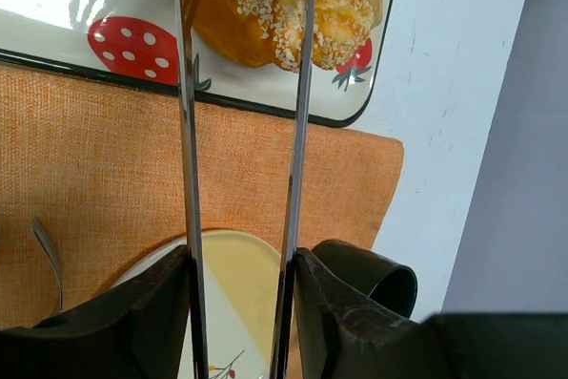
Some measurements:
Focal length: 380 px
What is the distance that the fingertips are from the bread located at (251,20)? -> 131 millimetres
